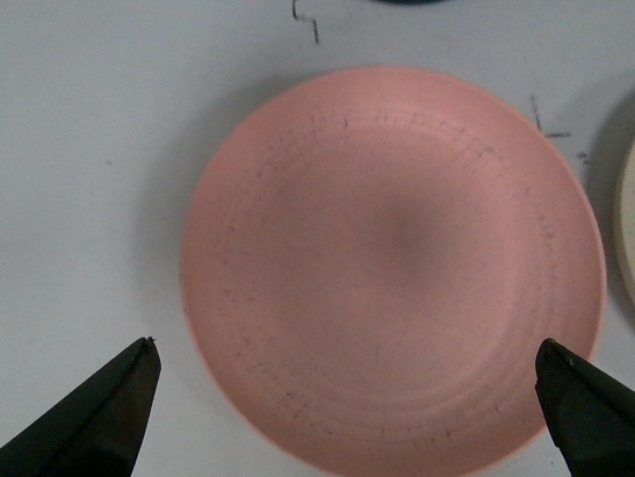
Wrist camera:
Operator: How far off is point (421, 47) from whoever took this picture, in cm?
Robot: Roughly 31.5 cm from the viewpoint.
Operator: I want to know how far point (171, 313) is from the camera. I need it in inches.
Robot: It's roughly 10.3 in from the lens.
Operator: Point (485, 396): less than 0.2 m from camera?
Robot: No.
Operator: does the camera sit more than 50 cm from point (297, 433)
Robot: No.
